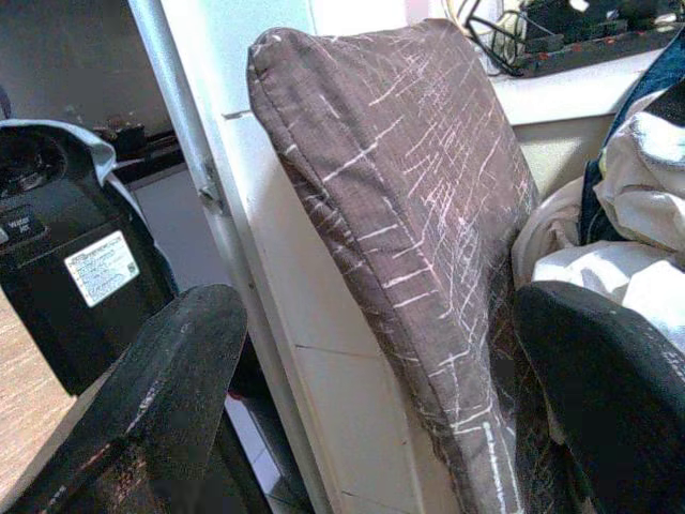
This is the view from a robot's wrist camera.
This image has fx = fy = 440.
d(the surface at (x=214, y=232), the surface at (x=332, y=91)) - 12 inches.
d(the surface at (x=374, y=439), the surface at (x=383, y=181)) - 16 inches.
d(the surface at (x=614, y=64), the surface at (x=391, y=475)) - 24 inches.
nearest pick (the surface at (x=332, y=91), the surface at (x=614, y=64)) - The surface at (x=332, y=91).
